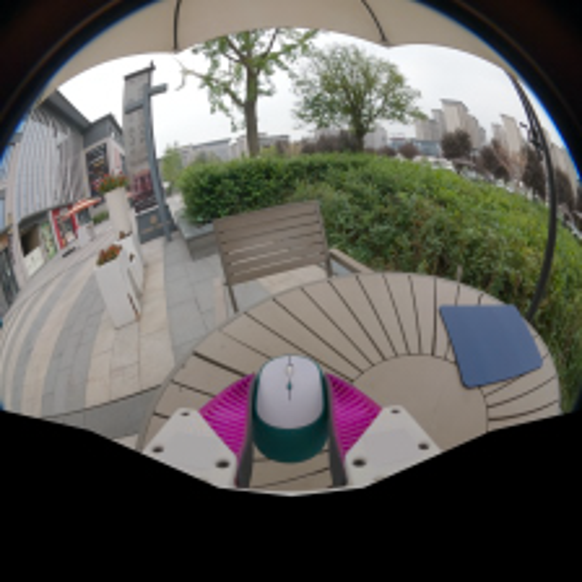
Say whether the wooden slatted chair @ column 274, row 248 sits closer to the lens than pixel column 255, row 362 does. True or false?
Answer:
false
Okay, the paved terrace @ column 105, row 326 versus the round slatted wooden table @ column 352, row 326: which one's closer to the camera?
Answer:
The round slatted wooden table.
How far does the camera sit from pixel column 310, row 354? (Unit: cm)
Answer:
Pixel column 310, row 354 sits about 36 cm away.
